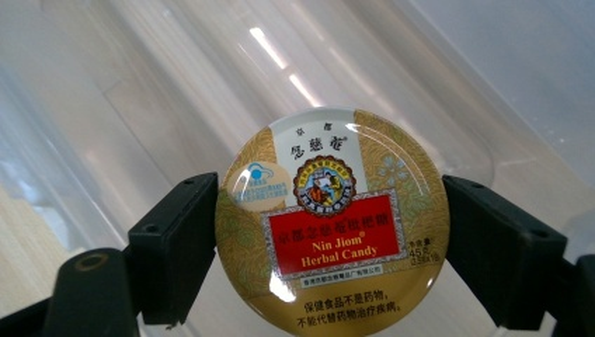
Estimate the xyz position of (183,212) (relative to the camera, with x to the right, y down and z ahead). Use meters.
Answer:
(-0.027, 0.010, 0.071)

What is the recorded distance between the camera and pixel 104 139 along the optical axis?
19.8 centimetres

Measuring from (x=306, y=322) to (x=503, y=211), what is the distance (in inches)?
2.12

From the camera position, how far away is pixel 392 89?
208 mm

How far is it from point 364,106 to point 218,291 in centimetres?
15.1

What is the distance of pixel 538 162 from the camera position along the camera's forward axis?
0.203 metres

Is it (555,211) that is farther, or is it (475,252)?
(555,211)

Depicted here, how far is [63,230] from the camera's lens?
0.618 ft

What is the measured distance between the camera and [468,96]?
0.208m

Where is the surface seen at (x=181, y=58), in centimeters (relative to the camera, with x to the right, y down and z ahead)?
(-7.9, -7.5, 20.8)

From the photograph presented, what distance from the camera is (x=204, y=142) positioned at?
19.9cm

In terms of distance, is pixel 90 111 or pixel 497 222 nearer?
pixel 497 222

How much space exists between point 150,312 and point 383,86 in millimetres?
190

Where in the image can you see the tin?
[331,225]

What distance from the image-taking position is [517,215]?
0.068m

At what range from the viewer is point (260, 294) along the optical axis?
3.05 inches

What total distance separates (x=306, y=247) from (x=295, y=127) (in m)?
0.031

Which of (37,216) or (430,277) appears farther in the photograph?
(37,216)
